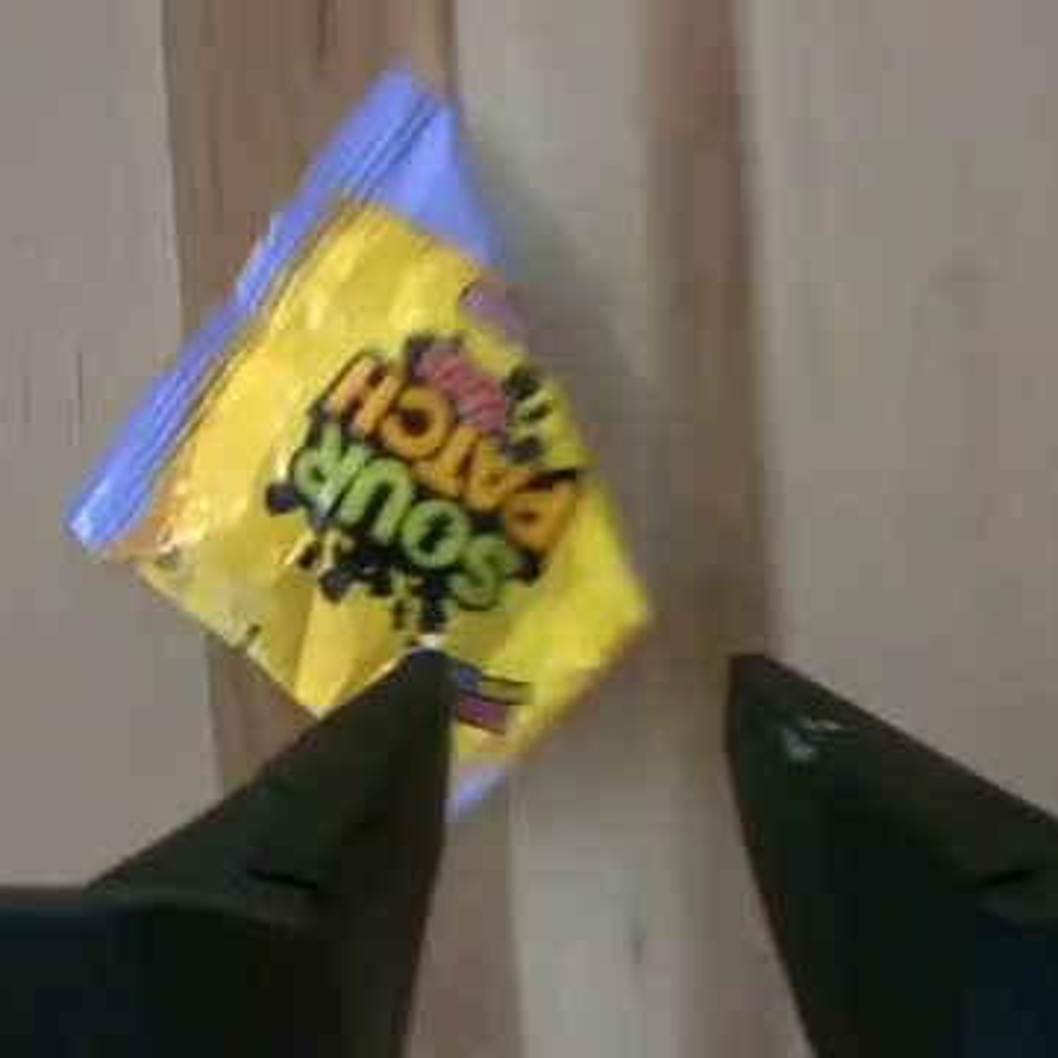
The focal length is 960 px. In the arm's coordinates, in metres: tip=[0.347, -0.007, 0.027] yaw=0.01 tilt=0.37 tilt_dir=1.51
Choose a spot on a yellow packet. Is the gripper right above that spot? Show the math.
Yellow packet: pixel (374, 545)
Spot straight below the gripper: (580, 677)
Error right in the picture ≈ -0.028 m
Error up in the picture ≈ 0.019 m
Picture right, in the arm's axes = (cos(yaw), sin(yaw)) = (cos(0.01), sin(0.01)) = (1.000, 0.010)
Picture up, in the arm's axes = (-sin(yaw), cos(yaw)) = (-0.010, 1.000)
Move = error right * picture right + error up * picture up = -0.028 * (1.000, 0.010) + 0.019 * (-0.010, 1.000) = (-0.028, 0.019) m
New position = tip + move = (0.347, -0.007) + (-0.028, 0.019) = (0.319, 0.012) m
Length of the move = sqrt((-0.028)^2 + 0.019^2) = 0.034 m
Lined up (within 0.02 m)? 0.034 >= 0.02, so no
